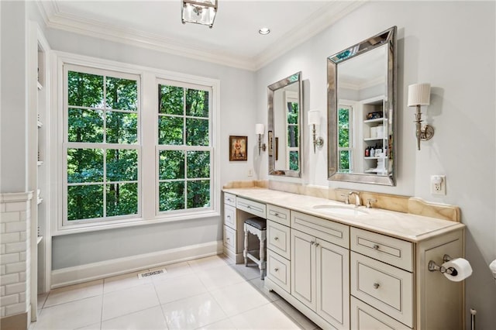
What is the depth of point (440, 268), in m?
1.354
